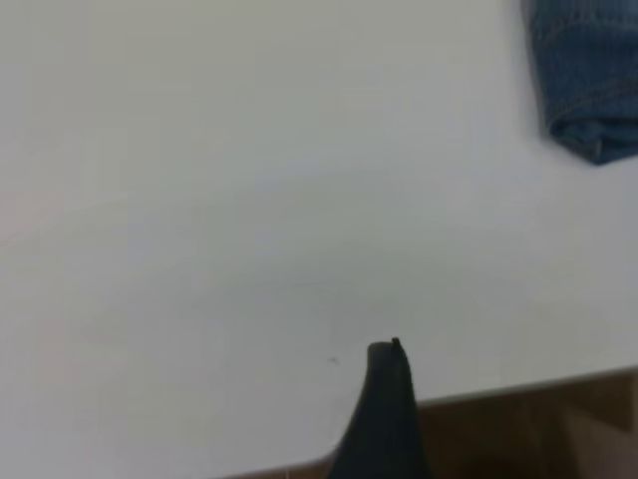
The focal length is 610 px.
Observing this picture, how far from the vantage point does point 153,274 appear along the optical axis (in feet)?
1.50

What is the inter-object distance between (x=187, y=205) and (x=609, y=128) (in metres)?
0.32

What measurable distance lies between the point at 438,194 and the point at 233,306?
177 millimetres

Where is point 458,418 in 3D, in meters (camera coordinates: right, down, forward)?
(0.087, 0.113, 0.402)

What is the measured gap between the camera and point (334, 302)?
0.44 m

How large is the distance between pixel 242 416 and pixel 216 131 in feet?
0.76

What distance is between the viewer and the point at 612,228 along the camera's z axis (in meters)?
0.45

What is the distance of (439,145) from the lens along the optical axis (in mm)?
487

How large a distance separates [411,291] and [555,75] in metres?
0.20

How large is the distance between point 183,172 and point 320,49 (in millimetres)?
159

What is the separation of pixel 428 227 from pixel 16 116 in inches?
14.00

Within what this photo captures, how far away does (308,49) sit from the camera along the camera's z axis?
528 millimetres

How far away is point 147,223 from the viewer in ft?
1.56

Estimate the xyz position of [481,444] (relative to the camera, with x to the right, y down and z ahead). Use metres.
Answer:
(0.100, 0.127, 0.394)

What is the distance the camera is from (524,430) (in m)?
0.40

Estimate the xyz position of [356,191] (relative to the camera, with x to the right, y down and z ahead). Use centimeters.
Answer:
(2.4, -4.4, 47.6)

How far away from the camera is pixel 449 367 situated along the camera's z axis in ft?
1.35

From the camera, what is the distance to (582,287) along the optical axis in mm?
431
